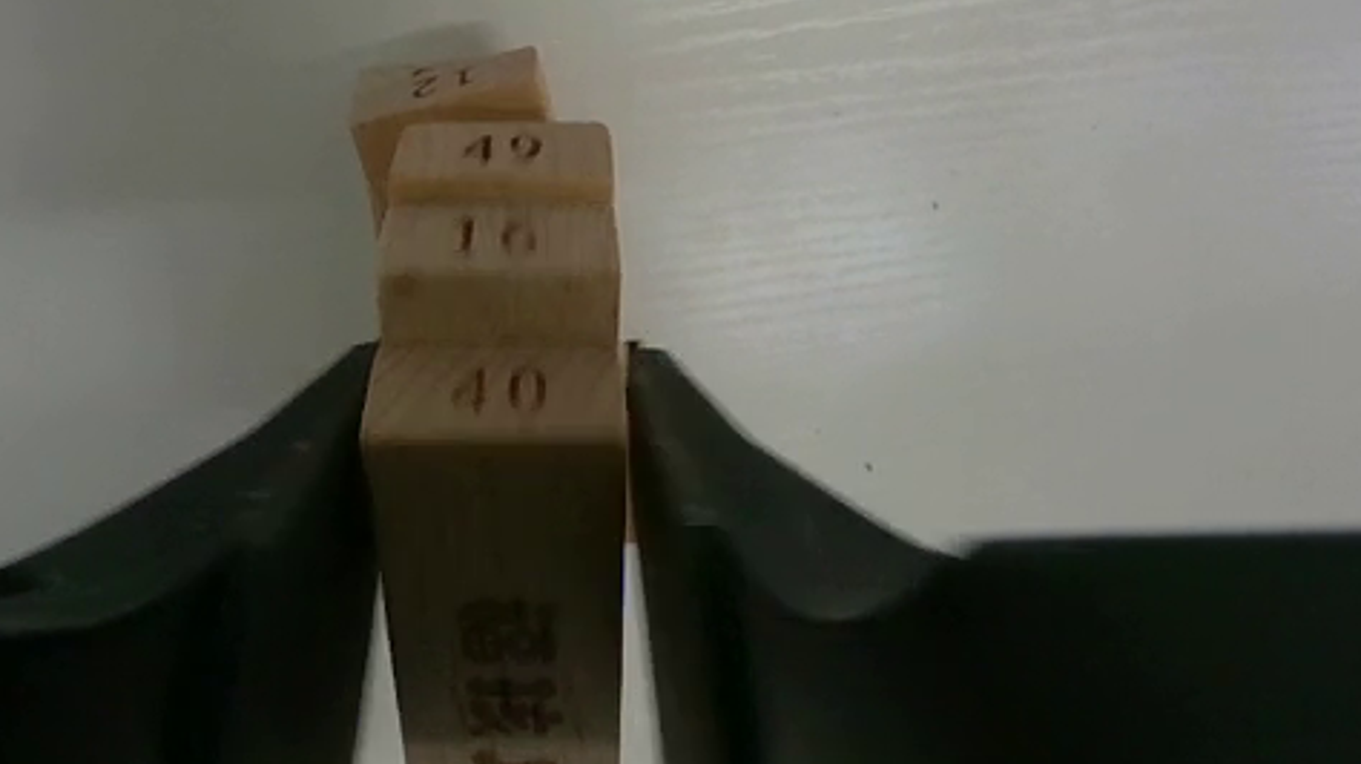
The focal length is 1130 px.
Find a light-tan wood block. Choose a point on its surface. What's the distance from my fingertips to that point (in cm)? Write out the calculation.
Where the fingertips would meet: at (505, 368), depth ≈ 14.9 cm
Light-tan wood block: at (452, 162), depth ≈ 12.6 cm
Ahead = object depth − fingertip depth = 12.6 − 14.9 = -2.3 cm
Right of the fingertips ≈ -0.5 cm
Down from the fingertips ≈ -2.6 cm
Distance = √(ahead² + right² + down²) = √((-2.3)² + (-0.5)² + (-2.6)²) = 3.5 cm
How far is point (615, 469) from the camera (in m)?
0.111
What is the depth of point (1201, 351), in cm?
19.3
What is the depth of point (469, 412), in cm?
11.0
